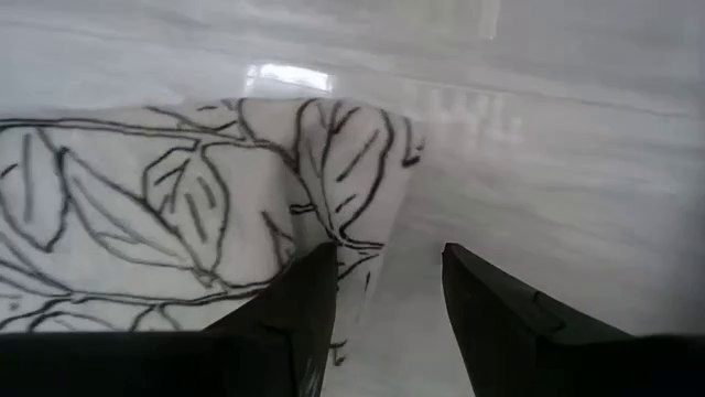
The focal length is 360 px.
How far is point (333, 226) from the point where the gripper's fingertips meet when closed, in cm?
2.0

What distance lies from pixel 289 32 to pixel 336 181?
45mm

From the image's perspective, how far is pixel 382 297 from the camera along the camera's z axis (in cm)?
11.2

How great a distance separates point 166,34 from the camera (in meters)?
0.10

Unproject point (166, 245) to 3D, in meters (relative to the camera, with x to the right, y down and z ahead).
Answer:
(-0.056, 0.013, 0.106)

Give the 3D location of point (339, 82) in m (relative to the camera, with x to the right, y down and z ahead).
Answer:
(-0.004, -0.034, 0.104)

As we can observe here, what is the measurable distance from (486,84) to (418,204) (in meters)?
0.04

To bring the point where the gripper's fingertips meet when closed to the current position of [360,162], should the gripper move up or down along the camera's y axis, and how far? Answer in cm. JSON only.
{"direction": "up", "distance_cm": 3.0}

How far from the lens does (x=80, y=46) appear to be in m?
0.11

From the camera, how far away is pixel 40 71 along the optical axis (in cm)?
10.7

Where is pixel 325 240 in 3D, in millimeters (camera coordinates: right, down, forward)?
(-9, 12, 108)

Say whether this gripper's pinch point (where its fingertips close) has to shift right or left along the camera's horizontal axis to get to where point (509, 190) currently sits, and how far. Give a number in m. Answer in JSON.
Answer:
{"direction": "right", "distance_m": 0.035}

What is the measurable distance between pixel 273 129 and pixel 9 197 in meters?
0.08

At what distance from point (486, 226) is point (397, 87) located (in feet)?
0.16

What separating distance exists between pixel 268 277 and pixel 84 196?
0.195 feet

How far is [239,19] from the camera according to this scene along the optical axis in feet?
0.34

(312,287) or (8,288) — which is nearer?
(312,287)

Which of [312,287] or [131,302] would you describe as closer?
[312,287]

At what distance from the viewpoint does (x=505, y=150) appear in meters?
0.10

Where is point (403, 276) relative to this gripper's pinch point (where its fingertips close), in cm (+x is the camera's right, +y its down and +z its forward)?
(0.5, 0.5, 0.1)

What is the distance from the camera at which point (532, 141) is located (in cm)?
10.3

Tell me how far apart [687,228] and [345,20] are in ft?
0.38

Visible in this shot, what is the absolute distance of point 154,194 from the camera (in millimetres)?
104

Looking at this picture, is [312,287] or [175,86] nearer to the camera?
[312,287]

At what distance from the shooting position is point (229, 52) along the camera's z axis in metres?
0.10
